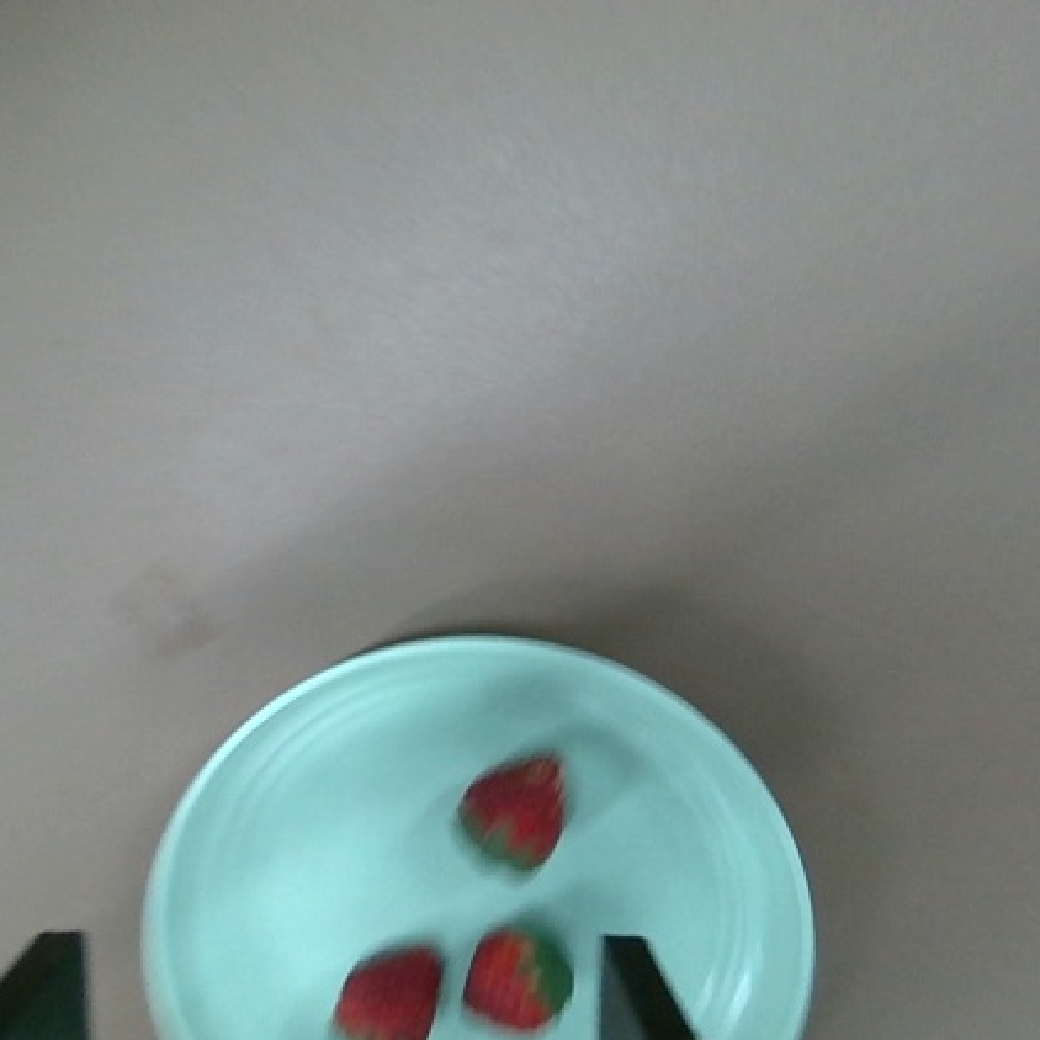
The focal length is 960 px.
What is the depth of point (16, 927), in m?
0.315
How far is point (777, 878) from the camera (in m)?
0.277
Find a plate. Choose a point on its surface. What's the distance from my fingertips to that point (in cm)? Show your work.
Where the fingertips would meet: pixel (344, 963), depth ≈ 16.4 cm
Plate: pixel (250, 851), depth ≈ 29.8 cm
Forward = object depth - fingertip depth = 29.8 - 16.4 = 13.4 cm
Right of the fingertips ≈ -3.8 cm
Down from the fingertips ≈ 1.6 cm
Distance = √(forward² + right² + down²) = √(13.4² + (-3.8)² + 1.6²) = 14.0 cm
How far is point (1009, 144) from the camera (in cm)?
25.5
